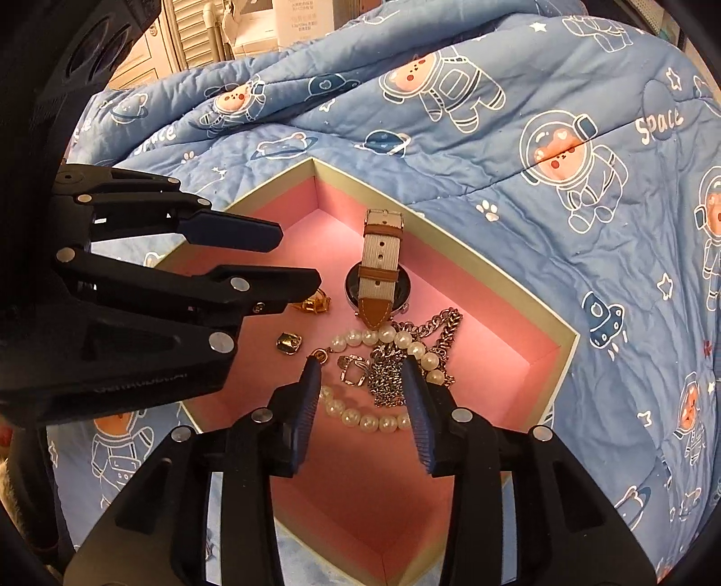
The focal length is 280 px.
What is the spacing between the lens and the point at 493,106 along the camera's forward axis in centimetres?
16.9

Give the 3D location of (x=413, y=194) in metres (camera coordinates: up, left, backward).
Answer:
(0.080, -0.045, -0.217)

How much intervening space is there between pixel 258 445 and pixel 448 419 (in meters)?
0.06

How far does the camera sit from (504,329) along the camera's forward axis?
148 mm

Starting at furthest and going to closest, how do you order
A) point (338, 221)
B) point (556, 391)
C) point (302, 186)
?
point (338, 221), point (302, 186), point (556, 391)

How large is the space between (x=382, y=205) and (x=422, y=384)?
0.347 feet

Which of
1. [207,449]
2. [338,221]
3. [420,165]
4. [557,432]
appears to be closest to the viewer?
[207,449]

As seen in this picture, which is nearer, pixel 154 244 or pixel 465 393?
pixel 465 393

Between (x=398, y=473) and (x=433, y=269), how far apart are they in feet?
0.39

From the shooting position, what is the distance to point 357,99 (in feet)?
0.74

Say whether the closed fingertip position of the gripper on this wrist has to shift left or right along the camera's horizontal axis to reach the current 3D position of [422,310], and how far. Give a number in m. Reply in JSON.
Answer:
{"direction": "right", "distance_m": 0.037}

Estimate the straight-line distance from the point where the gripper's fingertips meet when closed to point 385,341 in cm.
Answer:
2.4

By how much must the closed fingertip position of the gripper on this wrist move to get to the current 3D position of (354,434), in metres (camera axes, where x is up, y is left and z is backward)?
(-0.039, 0.004, -0.003)

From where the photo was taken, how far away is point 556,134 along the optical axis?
152 millimetres

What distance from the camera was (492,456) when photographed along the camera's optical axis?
0.184 feet

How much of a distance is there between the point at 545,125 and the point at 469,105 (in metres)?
0.07

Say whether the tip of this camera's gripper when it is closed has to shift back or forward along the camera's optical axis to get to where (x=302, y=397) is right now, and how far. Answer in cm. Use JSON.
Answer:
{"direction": "back", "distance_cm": 4.4}

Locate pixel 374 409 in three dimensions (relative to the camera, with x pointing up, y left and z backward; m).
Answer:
(-0.063, -0.008, -0.138)

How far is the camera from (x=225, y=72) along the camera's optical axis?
0.749 ft

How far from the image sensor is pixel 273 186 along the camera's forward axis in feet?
0.54

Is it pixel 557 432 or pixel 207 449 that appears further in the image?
pixel 557 432

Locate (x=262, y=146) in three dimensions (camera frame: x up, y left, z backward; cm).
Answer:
(15.1, 10.2, -25.0)

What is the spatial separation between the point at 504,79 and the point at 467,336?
0.655 ft

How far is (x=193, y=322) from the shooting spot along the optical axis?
0.07 metres

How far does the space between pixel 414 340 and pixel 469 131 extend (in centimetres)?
18.0

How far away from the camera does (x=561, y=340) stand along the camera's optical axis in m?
0.12
